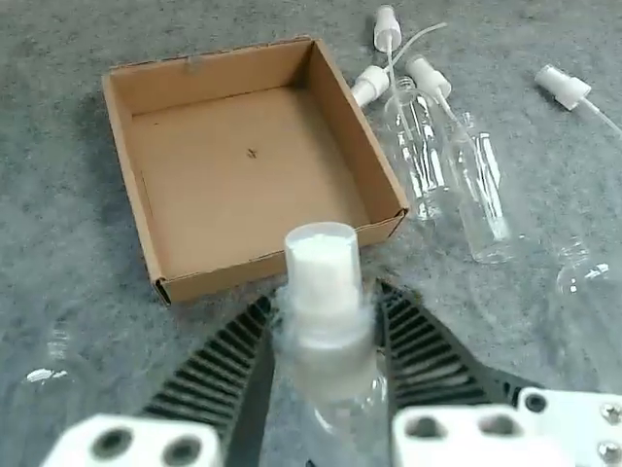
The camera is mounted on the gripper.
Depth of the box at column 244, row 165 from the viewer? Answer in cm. Estimated at 30.8 cm.
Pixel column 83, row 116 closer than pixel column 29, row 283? No
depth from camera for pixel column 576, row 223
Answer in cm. The depth is 32.7 cm.
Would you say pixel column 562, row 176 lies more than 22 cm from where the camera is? Yes
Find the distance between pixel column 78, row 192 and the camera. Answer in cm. Close to 28.3 cm.
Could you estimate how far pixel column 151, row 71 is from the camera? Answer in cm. 29.0 cm.
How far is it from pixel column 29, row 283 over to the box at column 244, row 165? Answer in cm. My estimate is 14.8 cm.
